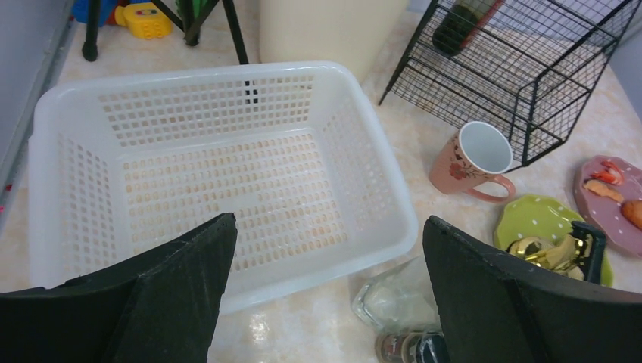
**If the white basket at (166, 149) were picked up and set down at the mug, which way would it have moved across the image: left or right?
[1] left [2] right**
2

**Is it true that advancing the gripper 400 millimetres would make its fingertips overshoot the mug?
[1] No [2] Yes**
2

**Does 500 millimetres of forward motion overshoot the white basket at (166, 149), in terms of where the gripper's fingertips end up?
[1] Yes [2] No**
1

